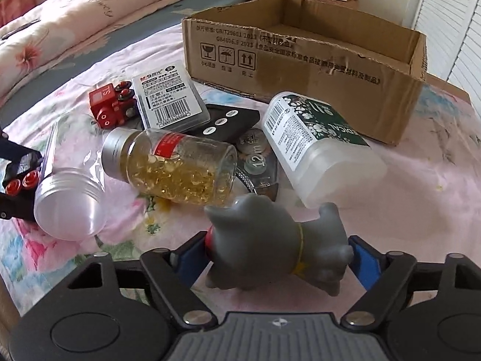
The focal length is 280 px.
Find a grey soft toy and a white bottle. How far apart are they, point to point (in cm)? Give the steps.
Grey soft toy: pixel (255, 243), depth: about 11.4 cm
White bottle: pixel (327, 161), depth: about 16.1 cm
Offset in the image plane: about 5.3 cm
Depth offset = 16.1 - 11.4 = 4.7 cm
Distance = sqrt(offset in the image plane^2 + depth offset^2) = sqrt(5.3^2 + 4.7^2) = 7.1 cm
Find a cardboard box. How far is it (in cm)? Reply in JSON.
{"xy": [362, 63], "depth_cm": 20.7}
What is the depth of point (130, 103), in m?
0.23
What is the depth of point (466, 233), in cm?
18.2
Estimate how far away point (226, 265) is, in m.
0.11
